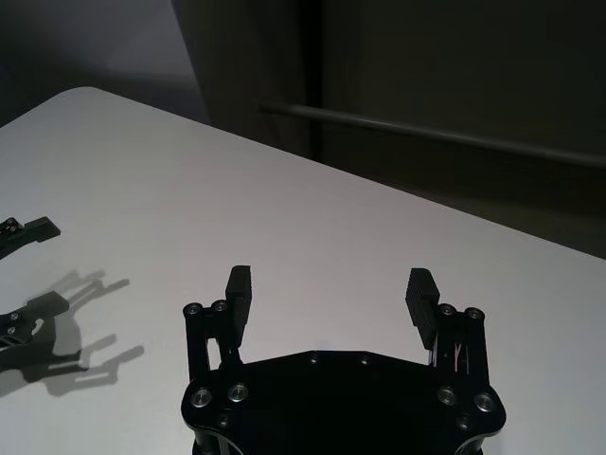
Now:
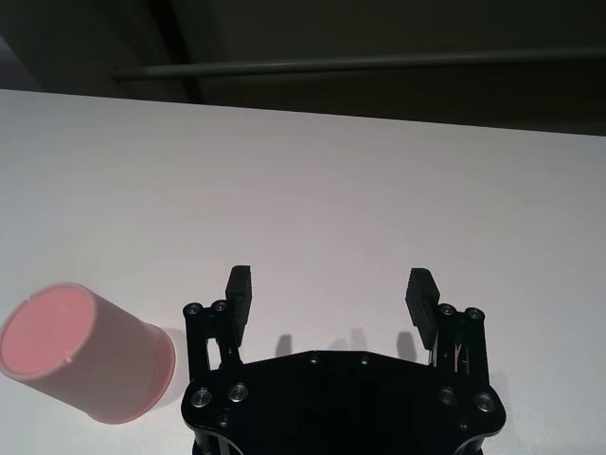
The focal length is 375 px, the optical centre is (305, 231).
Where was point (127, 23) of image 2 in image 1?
[282, 65]
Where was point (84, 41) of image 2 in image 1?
[248, 81]
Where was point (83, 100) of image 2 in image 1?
[253, 151]
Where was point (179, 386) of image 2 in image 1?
out of view
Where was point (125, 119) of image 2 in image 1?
[292, 182]
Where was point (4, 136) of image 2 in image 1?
[182, 171]
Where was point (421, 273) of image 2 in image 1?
on the gripper
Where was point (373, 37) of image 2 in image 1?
[514, 121]
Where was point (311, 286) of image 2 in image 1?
hidden
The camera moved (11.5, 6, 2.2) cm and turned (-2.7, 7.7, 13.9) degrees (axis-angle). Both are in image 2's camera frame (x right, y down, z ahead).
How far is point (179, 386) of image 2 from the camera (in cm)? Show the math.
Same point in image 1: out of view, so can't triangulate
Depth ≈ 25.0 cm
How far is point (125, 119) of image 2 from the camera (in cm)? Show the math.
Same point in image 1: (292, 182)
Lens distortion: small
Without the rotation = (292, 182) rotated by (2.7, -7.7, -13.9) degrees = (227, 174)
Parallax in x = 227 - 125 = 102 px
Pixels from centre = 227 - 305 = -78 px
Depth = (focal length × move right - pixels from centre × move ahead) / parallax = (375 × 11.5 - (-78) × 2.2) / 102 = (4312.5 - (-171.6)) / 102 = 4484.1 / 102 = 44.0 cm
